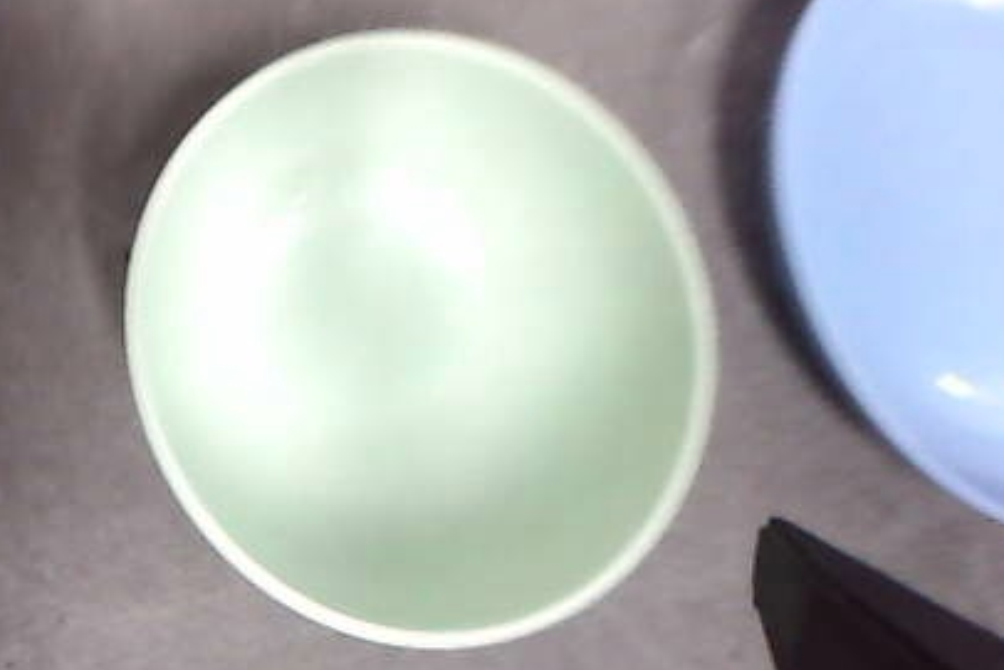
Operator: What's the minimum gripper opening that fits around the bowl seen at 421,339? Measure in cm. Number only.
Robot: 13.9
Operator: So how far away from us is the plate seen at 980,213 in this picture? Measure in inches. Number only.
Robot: 13.9
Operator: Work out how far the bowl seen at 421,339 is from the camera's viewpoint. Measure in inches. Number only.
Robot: 11.8
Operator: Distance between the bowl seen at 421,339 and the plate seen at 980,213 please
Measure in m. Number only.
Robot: 0.190
